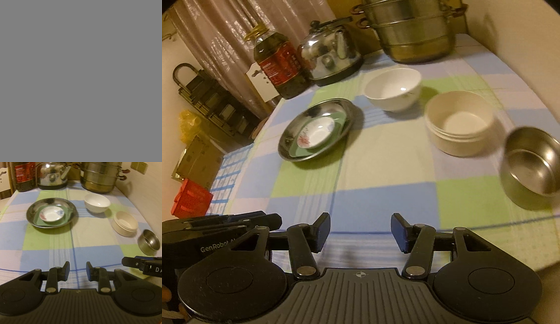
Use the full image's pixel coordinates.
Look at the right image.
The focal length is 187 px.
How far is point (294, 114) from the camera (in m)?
0.594
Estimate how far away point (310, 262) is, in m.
0.062
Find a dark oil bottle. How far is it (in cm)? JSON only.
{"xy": [279, 67], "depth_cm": 58.7}
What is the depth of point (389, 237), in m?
0.242
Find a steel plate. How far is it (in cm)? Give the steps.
Location: (291, 145)
Edge pixels: (280, 156), (354, 104)
Size in the image = √((354 − 280)² + (156 − 104)²) = 90 px
Physical size ≈ 21.5 cm
Depth = focal length × physical size / size in the image = 187 × 21.5 / 90 = 44.7 cm
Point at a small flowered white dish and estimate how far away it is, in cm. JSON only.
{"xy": [316, 133], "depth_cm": 45.8}
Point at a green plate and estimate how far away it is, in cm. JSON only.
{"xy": [340, 122], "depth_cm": 43.6}
